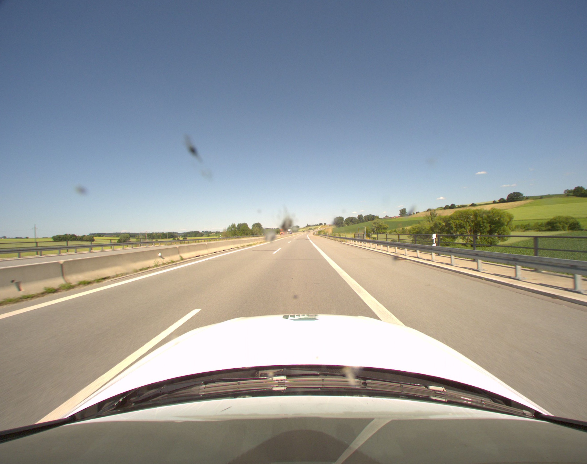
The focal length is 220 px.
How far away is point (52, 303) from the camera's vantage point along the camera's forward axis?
4.97 metres

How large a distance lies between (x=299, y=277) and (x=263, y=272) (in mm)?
1745

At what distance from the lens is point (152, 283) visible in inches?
269

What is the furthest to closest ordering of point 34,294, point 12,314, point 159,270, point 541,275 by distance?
point 159,270 > point 541,275 > point 34,294 > point 12,314

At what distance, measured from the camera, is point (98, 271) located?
751 centimetres

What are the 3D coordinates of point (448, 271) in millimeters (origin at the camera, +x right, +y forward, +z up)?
(5597, 8120, -1468)

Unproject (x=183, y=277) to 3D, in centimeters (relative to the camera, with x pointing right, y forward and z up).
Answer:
(-408, 785, -164)

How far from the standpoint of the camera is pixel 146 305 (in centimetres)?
469

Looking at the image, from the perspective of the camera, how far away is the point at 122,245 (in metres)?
25.6

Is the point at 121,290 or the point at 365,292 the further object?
the point at 121,290

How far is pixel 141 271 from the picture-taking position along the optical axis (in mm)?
9167

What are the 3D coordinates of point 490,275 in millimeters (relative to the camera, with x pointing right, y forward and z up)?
(5948, 6782, -1365)

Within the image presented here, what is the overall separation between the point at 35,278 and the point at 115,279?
201cm

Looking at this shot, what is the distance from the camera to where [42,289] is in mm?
5781

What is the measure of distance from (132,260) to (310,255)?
9.72 metres

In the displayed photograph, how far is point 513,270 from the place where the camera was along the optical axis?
7.26 metres

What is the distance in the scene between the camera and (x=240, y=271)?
28.8ft

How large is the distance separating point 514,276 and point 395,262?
465 cm

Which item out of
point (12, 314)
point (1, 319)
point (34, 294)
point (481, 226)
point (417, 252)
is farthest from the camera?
point (481, 226)

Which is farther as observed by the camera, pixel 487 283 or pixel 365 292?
pixel 487 283

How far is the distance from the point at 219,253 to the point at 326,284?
12.7 metres

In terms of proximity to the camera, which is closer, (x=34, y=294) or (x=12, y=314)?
(x=12, y=314)

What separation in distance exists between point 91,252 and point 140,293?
2251cm
